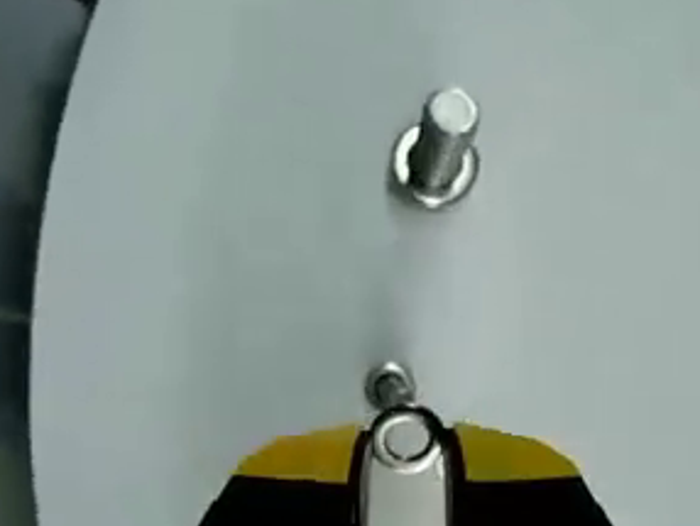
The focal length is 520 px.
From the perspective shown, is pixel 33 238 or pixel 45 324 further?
pixel 33 238

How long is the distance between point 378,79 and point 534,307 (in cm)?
12.8

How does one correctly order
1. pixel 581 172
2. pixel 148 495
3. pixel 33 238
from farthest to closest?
1. pixel 33 238
2. pixel 581 172
3. pixel 148 495

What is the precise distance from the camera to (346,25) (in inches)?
9.50

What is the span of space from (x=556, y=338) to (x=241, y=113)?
176 millimetres

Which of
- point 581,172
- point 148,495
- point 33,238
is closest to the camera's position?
point 148,495

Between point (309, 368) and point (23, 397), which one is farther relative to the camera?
point (23, 397)

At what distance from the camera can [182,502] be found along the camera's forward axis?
0.203 metres

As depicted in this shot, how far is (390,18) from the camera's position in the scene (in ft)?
0.792

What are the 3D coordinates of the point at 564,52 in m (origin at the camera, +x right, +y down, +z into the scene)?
(0.111, -0.107, 0.236)

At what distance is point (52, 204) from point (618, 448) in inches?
11.44

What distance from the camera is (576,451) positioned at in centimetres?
20.3

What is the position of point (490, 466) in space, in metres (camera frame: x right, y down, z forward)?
(0.025, 0.038, 0.089)

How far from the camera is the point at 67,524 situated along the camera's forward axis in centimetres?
20.0

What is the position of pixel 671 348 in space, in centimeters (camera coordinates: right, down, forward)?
(14.9, 4.5, 20.9)

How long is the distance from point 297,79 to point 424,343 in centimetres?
13.5

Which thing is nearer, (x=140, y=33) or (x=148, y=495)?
(x=148, y=495)

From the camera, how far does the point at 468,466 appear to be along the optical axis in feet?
0.297

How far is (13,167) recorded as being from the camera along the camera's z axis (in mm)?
231

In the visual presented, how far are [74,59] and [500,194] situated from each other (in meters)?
0.245

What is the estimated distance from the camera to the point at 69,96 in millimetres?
239

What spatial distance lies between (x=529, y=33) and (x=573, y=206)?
0.096 meters

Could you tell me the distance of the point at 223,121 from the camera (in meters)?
0.233
